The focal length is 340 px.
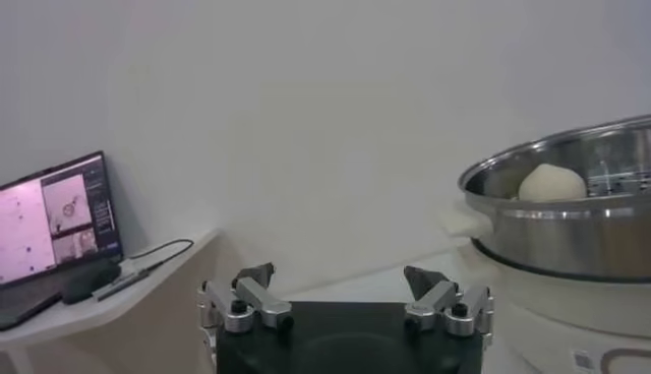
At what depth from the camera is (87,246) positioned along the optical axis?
76.7 centimetres

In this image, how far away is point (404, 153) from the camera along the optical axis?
0.699m

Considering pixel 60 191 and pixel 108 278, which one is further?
pixel 60 191

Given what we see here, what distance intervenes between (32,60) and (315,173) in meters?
0.721

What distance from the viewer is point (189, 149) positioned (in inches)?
29.99

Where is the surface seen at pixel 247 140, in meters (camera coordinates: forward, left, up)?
(0.740, 0.175, 0.106)

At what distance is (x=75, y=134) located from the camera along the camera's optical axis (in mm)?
793

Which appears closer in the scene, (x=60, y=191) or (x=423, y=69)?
(x=423, y=69)

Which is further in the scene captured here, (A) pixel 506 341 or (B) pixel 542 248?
(A) pixel 506 341

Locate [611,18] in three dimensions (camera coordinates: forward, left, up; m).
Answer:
(0.590, -0.507, 0.301)

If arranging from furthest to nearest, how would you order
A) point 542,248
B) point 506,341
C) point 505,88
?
point 505,88 → point 506,341 → point 542,248

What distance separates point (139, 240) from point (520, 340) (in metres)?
0.809

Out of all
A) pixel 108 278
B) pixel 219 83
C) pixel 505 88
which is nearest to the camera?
pixel 108 278

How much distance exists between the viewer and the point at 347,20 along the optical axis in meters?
0.670

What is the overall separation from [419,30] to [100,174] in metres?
0.773

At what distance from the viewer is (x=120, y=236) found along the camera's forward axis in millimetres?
819

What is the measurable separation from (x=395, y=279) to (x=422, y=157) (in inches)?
10.22

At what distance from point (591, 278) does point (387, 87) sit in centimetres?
49.8

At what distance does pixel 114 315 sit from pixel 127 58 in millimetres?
570

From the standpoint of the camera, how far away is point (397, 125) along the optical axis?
691 mm

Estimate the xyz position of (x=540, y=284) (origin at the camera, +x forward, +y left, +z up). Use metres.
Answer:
(0.325, -0.210, -0.094)

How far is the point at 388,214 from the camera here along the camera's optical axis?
0.727 meters

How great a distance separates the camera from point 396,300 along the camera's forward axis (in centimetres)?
61.5
